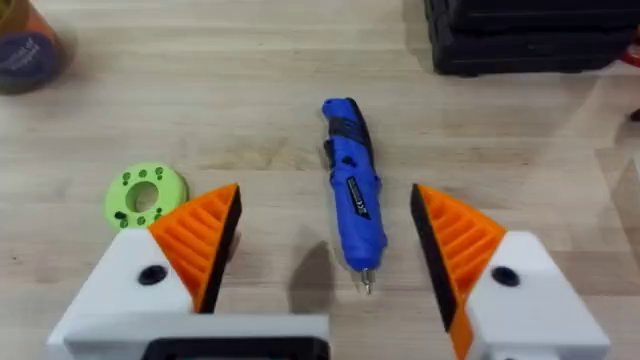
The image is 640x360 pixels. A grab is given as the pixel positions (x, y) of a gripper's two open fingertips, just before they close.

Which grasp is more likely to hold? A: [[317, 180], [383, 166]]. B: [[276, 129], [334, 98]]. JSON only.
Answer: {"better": "A", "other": "slips"}

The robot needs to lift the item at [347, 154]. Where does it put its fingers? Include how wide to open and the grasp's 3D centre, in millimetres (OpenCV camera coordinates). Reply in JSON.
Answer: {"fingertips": [[321, 193], [388, 182]], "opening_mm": 78, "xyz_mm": [35, 15, 419]}

